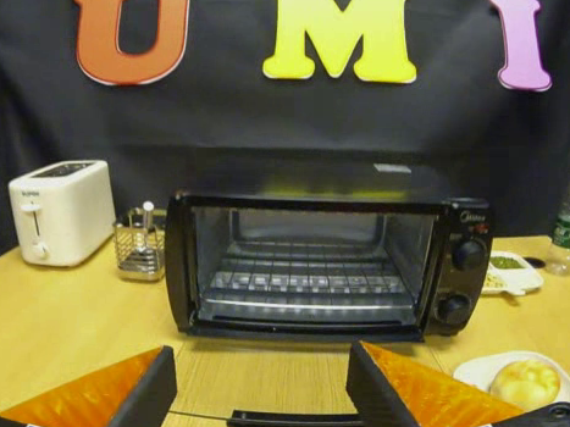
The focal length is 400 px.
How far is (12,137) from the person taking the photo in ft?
2.44

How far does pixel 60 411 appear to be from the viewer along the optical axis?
86 millimetres

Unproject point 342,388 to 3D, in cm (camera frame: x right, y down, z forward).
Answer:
(5.7, 19.4, 34.1)

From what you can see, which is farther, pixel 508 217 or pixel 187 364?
pixel 508 217

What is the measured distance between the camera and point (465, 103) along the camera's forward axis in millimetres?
744

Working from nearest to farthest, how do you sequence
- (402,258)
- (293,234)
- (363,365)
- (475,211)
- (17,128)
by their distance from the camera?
1. (363,365)
2. (475,211)
3. (402,258)
4. (293,234)
5. (17,128)

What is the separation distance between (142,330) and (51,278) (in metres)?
0.20

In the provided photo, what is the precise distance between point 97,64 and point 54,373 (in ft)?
2.31

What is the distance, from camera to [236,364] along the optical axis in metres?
0.38

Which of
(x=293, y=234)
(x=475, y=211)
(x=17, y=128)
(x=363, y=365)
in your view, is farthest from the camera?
(x=17, y=128)

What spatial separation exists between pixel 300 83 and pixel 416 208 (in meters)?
0.50

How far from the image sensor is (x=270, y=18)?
707 millimetres

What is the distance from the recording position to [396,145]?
77.3cm

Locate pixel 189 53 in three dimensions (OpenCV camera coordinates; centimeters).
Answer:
(-19.4, -37.2, 71.8)

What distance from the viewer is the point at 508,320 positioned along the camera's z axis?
0.43 metres

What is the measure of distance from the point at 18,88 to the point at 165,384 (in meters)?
0.89

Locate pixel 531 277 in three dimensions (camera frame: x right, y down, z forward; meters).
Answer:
(0.381, 0.119, 0.509)

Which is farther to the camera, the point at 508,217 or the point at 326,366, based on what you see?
the point at 508,217

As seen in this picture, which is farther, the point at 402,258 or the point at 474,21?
the point at 474,21

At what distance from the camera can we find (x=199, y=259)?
404 millimetres

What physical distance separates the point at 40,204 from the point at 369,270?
473 millimetres

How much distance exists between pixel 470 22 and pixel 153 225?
801 millimetres

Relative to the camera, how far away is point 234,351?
39.7cm
